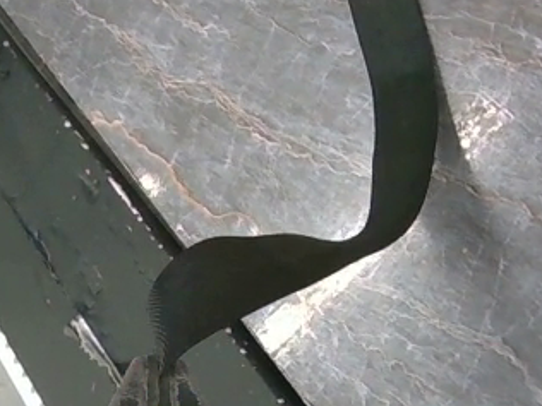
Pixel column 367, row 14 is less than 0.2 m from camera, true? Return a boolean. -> False
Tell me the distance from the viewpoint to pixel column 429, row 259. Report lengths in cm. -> That's 25.9 cm.
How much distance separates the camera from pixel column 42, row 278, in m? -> Estimated at 0.350 m.
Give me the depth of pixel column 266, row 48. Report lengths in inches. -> 11.9 in or so.
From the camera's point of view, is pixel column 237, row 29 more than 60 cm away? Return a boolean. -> False
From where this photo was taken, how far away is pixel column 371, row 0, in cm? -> Pixel column 371, row 0 sits about 28.0 cm away.
